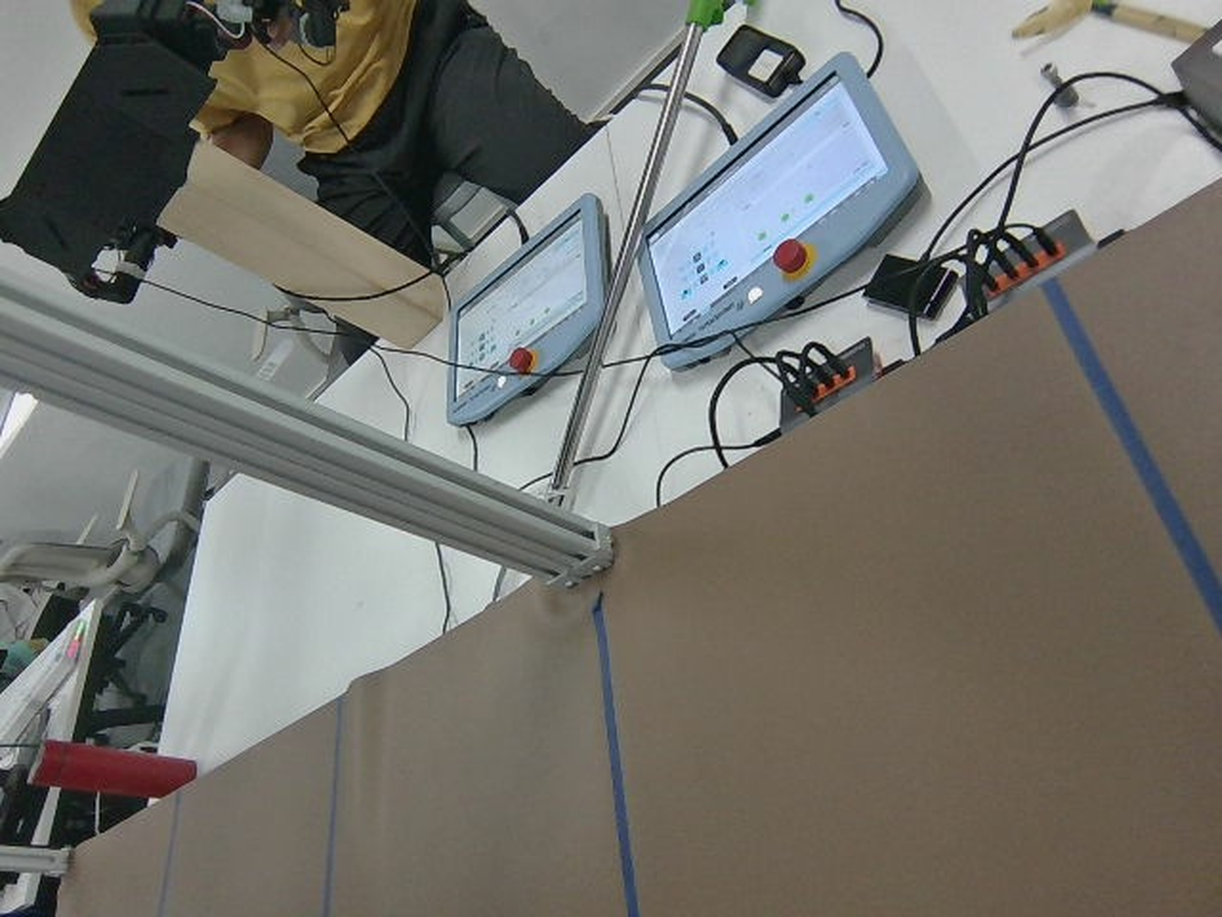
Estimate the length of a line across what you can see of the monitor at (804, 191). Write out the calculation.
Actual size ~ 29.1 cm
Opposite edges: (651, 316), (889, 122)
Size in pixels = sqrt((889 - 651)**2 + (316 - 122)**2) = 307 px
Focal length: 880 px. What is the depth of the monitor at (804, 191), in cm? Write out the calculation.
Depth = focal length * actual size / size in pixels = 880 * 29.1 / 307 = 83.4 cm
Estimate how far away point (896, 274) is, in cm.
68.2
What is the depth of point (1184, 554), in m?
0.432
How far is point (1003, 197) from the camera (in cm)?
70.5
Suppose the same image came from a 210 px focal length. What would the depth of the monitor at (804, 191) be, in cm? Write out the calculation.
Depth = focal length * actual size / size in pixels = 210 * 29.1 / 307 = 19.9 cm
